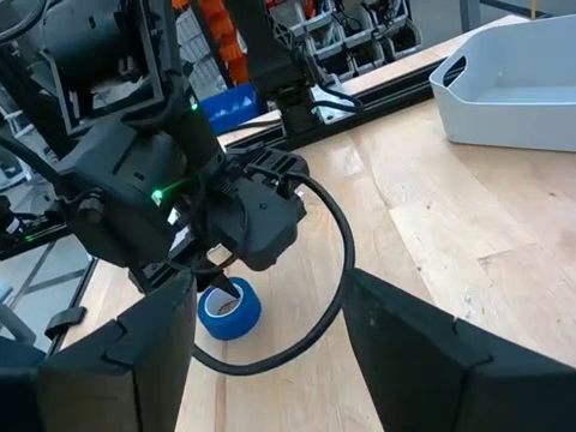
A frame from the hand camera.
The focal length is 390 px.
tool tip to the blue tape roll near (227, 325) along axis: 21.4 cm
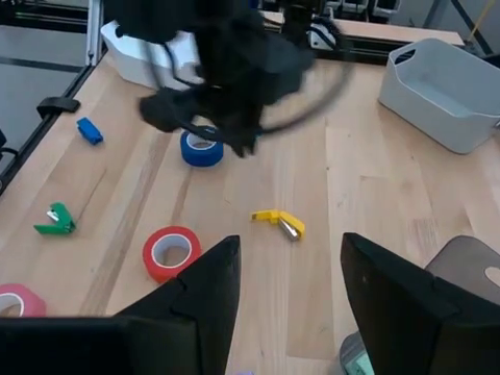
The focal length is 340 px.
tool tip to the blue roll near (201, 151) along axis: 35.1 cm
